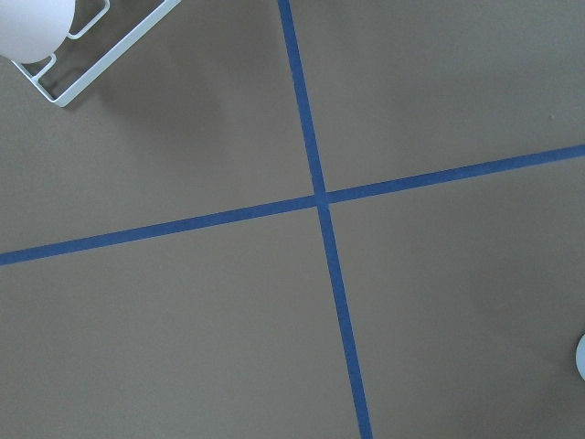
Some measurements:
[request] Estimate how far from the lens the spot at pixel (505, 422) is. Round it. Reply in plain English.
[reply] The spot at pixel (505, 422) has a depth from the camera of 14 inches.
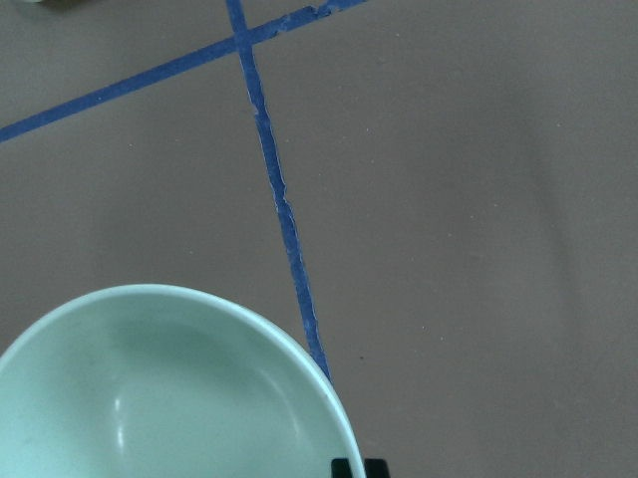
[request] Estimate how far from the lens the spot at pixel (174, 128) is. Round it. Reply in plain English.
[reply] The spot at pixel (174, 128) has a depth from the camera of 12 inches.
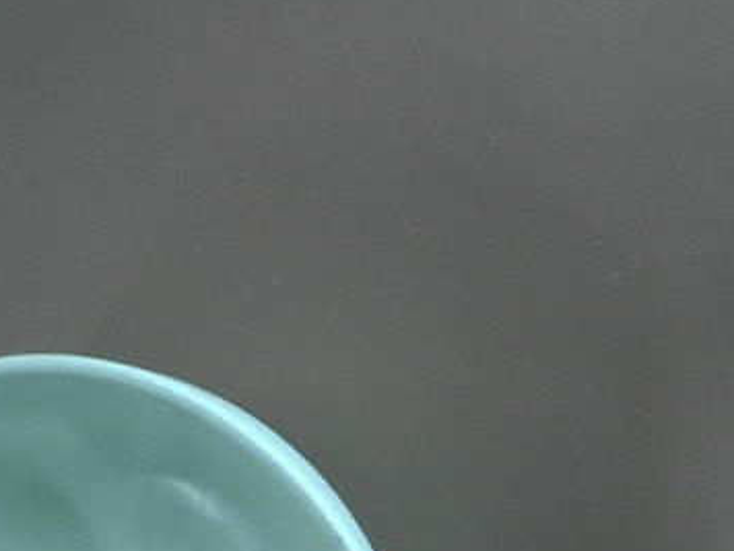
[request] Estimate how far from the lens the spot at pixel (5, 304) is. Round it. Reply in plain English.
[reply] The spot at pixel (5, 304) has a depth from the camera of 9 inches.
